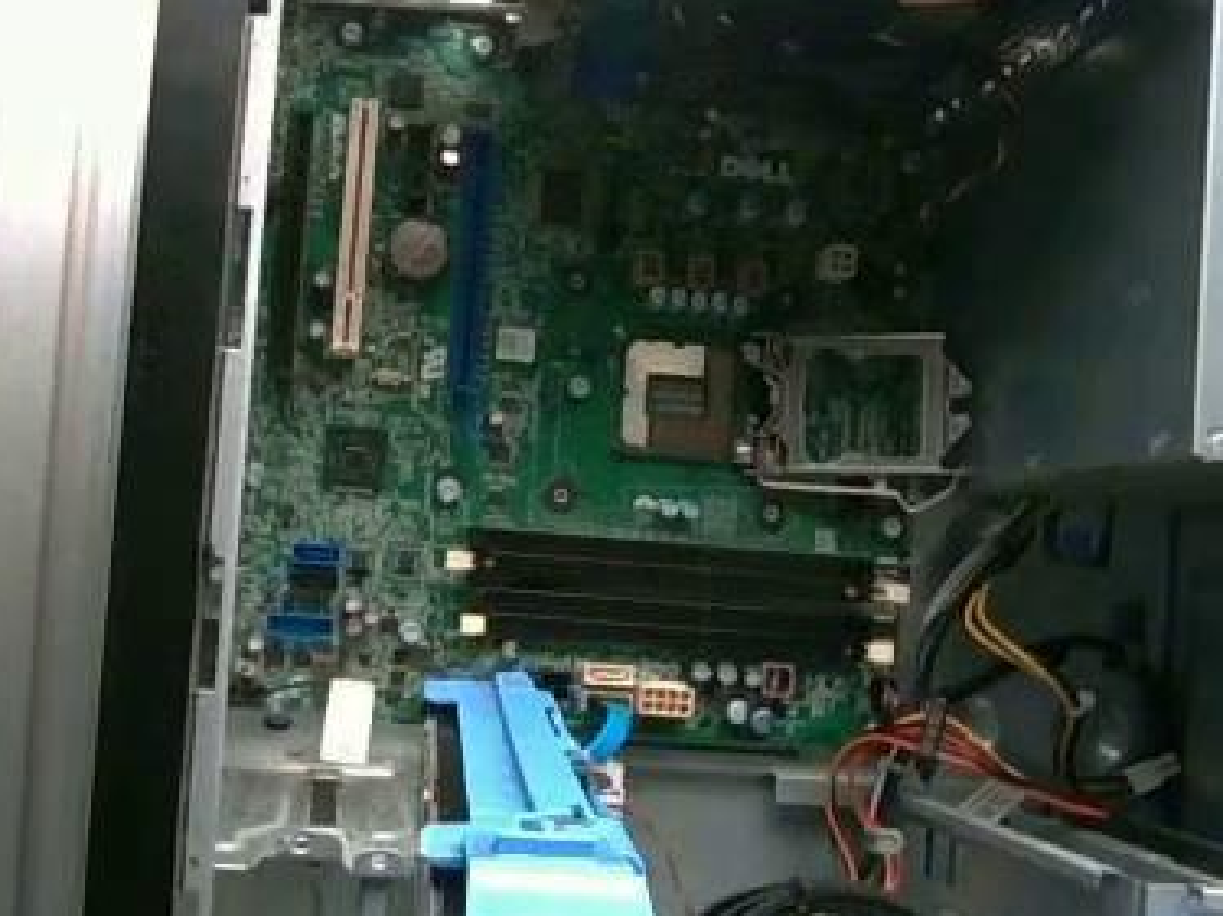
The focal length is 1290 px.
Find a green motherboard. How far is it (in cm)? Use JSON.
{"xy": [526, 285], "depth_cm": 44.6}
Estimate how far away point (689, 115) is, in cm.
45.3
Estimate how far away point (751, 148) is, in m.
0.455
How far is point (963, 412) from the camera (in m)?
0.432
